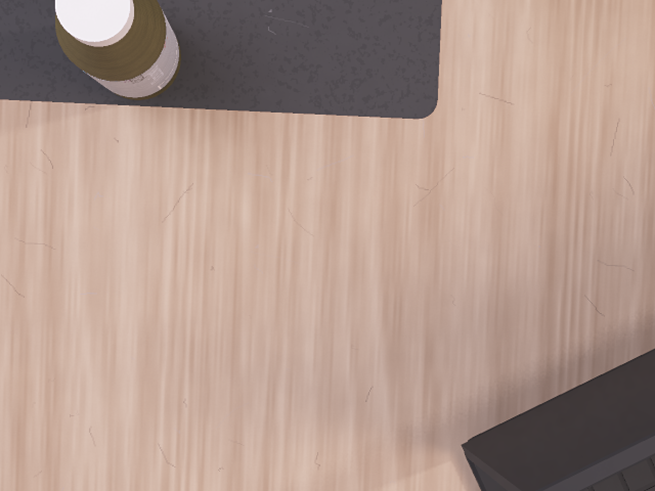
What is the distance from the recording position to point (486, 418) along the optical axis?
0.569m

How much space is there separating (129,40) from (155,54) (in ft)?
0.083

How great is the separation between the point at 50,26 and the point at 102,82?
9.2 centimetres

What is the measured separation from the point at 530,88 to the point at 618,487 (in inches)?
9.30

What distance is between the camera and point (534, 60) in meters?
0.561

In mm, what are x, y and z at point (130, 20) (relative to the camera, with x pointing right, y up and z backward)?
(-82, 93, -408)

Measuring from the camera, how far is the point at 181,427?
557 millimetres

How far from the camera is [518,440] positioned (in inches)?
19.33

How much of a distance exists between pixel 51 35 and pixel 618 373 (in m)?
0.366

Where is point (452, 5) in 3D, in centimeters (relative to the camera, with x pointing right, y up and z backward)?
(7.1, 13.7, -55.6)

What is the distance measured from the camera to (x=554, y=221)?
566mm

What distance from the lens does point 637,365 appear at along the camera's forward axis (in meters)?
0.542

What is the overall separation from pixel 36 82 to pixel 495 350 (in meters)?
0.300

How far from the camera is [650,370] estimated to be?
20.00 inches

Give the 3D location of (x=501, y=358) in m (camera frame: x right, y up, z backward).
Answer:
(0.102, -0.066, -0.568)

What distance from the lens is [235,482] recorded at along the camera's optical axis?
560 millimetres

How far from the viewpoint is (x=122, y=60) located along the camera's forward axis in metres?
0.433
